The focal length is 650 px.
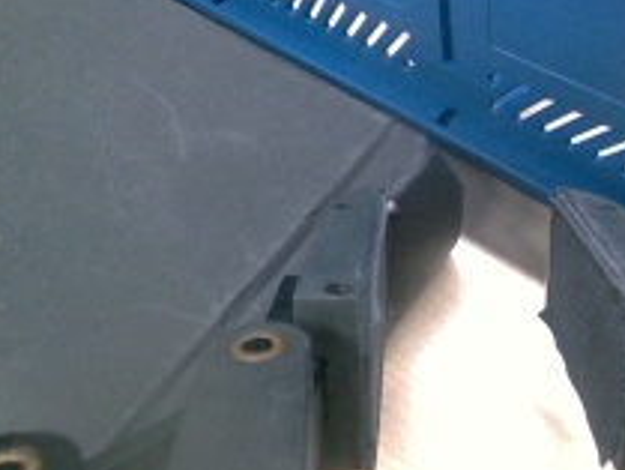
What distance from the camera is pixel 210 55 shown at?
123 millimetres

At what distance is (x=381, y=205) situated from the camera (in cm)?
8.9

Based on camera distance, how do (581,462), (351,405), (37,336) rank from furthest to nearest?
(581,462), (37,336), (351,405)

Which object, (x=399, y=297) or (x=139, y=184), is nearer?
(x=139, y=184)

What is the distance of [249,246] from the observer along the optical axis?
0.09 metres

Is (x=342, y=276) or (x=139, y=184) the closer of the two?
(x=342, y=276)

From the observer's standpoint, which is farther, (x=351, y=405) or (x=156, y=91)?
(x=156, y=91)

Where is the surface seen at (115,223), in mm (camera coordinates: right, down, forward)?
(-28, -2, 100)

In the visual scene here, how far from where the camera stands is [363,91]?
0.541ft

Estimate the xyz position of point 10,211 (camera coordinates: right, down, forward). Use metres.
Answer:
(-0.045, -0.004, 0.105)

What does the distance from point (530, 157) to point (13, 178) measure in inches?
4.00

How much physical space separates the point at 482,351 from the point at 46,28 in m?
0.11

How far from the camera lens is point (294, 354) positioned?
0.07m

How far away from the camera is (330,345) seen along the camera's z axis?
2.83 inches

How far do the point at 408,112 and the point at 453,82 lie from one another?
0.055 ft

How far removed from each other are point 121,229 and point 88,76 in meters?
0.04

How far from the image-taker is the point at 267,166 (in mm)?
99

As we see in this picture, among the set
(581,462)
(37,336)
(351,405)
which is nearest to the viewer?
(351,405)

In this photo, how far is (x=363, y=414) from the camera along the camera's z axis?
73 mm

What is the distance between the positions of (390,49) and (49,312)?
0.10 metres

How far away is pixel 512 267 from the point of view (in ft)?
0.45

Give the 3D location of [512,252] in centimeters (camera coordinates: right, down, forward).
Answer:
(4.4, 0.4, 13.9)
